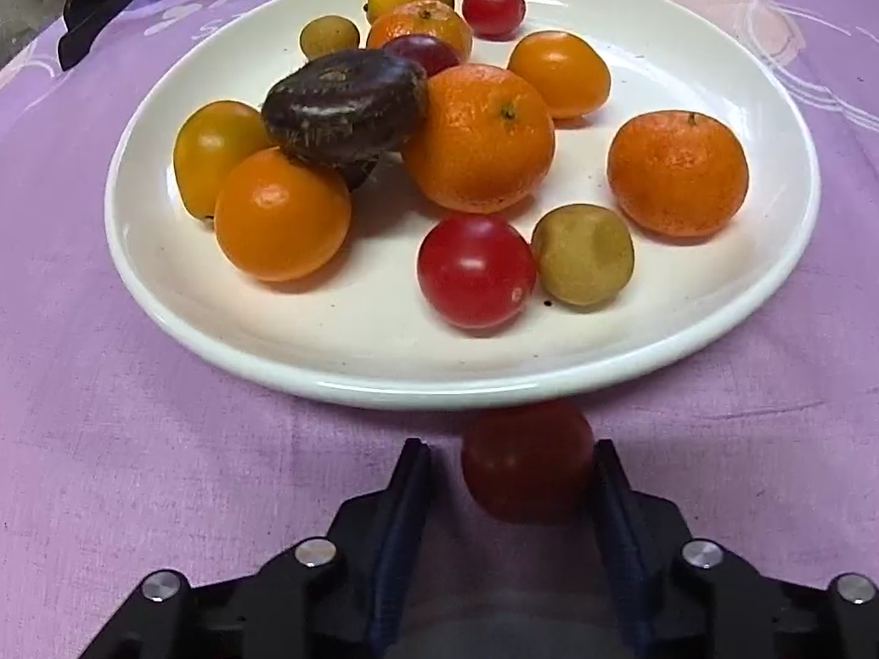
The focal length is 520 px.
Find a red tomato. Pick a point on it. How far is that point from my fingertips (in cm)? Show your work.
Where the fingertips would meet: pixel (506, 463), depth ~ 13.1 cm
Red tomato: pixel (528, 461), depth ~ 10.4 cm
Forward = object depth - fingertip depth = 10.4 - 13.1 = -2.7 cm
Right of the fingertips ~ 0.5 cm
Down from the fingertips ~ -0.7 cm
Distance = sqrt(forward**2 + right**2 + down**2) = sqrt((-2.7)**2 + 0.5**2 + (-0.7)**2) = 2.8 cm
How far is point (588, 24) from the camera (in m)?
0.228
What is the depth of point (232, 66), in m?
0.192
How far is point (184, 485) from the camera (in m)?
0.118
